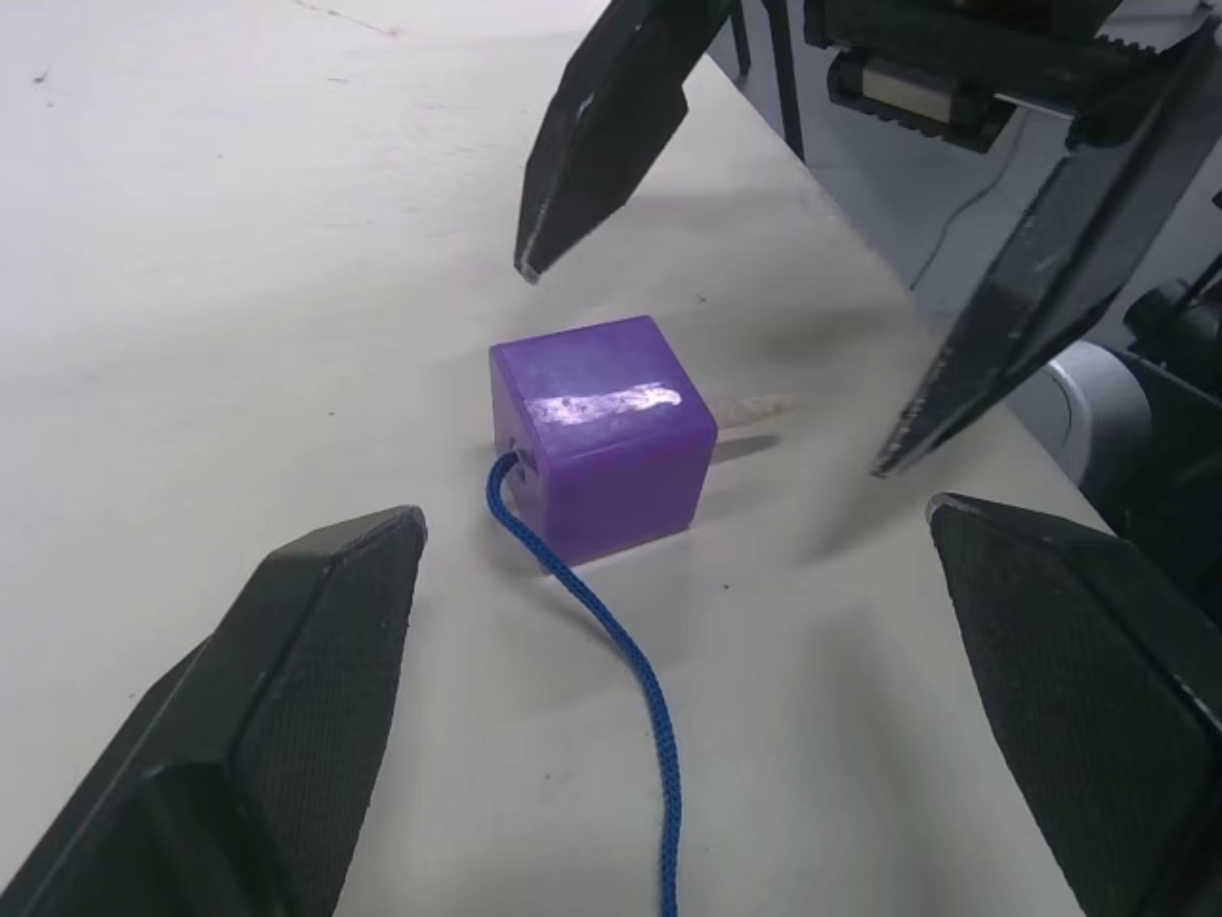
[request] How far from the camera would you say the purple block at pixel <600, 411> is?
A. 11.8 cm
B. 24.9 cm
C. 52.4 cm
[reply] A
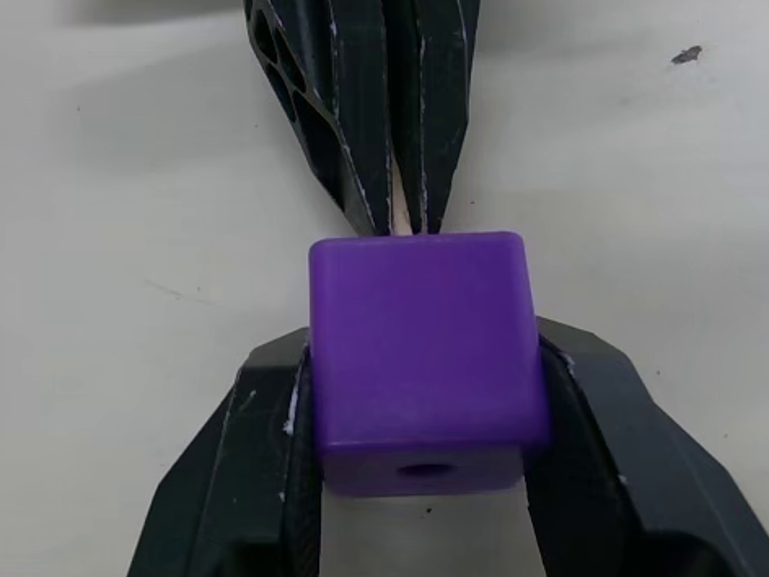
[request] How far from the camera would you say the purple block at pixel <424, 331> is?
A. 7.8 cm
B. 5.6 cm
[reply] A
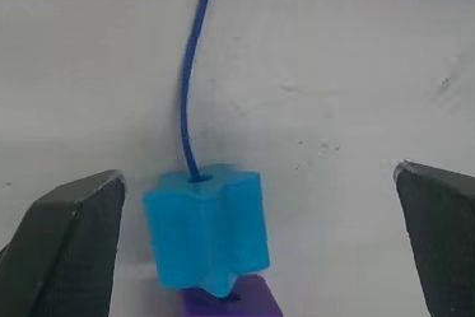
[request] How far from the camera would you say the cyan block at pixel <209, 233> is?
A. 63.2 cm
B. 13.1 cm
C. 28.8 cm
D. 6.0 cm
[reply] B
